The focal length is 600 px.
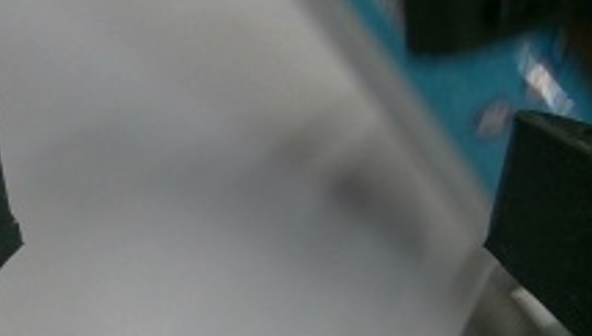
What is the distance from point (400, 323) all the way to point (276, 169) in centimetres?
8.6

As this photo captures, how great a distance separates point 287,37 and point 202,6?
0.055m

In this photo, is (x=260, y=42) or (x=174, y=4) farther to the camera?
(x=260, y=42)

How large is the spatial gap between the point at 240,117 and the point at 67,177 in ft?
0.308

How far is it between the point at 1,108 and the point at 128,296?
0.073 m

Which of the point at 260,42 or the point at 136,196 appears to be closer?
the point at 136,196

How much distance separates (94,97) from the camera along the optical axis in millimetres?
212

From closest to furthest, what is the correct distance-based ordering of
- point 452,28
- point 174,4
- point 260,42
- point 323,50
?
1. point 452,28
2. point 174,4
3. point 260,42
4. point 323,50

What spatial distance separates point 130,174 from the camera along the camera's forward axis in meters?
0.205

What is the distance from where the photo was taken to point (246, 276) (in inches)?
8.53

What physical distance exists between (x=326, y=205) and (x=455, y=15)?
13.5cm

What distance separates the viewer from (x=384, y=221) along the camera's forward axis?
11.65 inches

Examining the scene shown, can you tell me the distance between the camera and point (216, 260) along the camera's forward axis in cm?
21.1

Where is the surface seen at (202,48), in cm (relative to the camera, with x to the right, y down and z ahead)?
(-4.3, -5.4, 27.0)

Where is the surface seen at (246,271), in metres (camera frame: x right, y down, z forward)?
(-0.019, 0.038, 0.218)

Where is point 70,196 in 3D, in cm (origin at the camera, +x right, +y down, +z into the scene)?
(-7.2, 0.9, 18.3)

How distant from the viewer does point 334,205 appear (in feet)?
0.903

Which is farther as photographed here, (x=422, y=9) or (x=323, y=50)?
(x=323, y=50)

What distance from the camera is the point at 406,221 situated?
1.012ft

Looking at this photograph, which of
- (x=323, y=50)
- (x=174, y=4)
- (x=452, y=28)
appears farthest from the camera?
(x=323, y=50)

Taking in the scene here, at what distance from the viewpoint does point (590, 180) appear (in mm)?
85

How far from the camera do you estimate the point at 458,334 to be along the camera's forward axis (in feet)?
0.947

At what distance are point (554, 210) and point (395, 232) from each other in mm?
209
